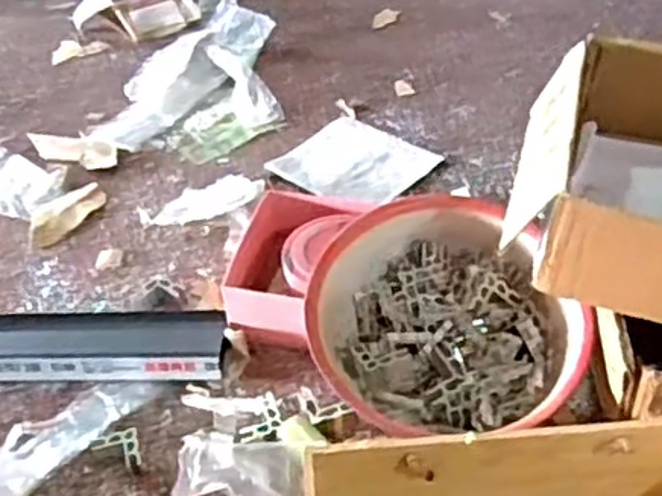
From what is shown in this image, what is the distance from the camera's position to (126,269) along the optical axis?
1305 millimetres

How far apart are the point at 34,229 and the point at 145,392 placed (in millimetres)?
411

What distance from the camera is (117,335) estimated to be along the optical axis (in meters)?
1.175

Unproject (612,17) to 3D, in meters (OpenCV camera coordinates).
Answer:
(0.571, -0.468, 1.805)

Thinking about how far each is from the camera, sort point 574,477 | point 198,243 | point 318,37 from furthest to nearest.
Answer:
1. point 318,37
2. point 198,243
3. point 574,477

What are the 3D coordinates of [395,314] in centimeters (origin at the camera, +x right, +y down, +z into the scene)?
(7.3, 7.5, 100.8)

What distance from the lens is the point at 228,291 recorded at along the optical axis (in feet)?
3.769

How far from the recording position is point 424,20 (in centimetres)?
181.5

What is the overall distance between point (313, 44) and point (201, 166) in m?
0.439

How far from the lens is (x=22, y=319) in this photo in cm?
123.3

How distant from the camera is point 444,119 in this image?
1.524 meters

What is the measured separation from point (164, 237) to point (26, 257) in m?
0.211

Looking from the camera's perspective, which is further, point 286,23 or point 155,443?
point 286,23

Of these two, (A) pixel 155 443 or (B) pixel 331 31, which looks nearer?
(A) pixel 155 443

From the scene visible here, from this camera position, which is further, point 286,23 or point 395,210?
point 286,23

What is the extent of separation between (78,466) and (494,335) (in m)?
0.502

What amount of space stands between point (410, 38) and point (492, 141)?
40.8cm

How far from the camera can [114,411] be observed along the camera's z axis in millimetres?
1089

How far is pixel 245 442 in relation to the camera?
1.013m

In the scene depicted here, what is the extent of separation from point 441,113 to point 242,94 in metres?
0.359

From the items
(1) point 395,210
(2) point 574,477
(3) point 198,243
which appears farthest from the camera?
(3) point 198,243

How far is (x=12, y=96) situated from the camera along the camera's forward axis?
1.712 m

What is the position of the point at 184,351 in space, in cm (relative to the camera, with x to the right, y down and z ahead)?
(-18.7, 13.1, 113.8)
